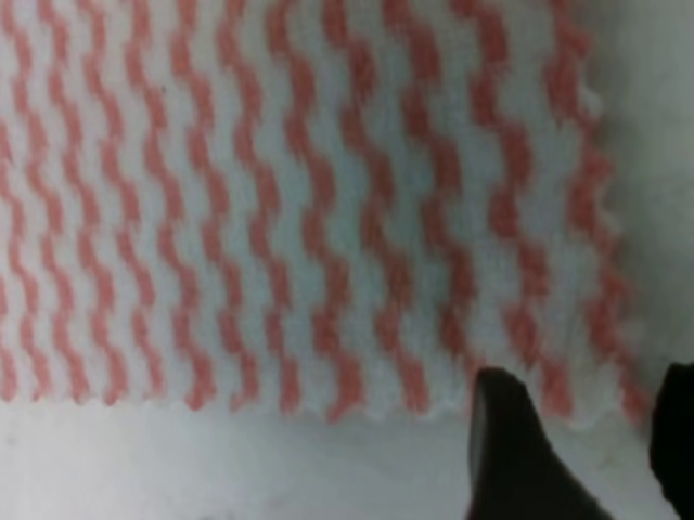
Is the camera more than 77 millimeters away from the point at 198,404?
yep
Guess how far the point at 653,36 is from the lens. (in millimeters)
113 millimeters
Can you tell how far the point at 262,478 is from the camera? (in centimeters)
15 centimeters
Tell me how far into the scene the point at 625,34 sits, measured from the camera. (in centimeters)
11 centimeters
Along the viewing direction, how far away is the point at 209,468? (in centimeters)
15 centimeters
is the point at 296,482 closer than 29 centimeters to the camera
yep
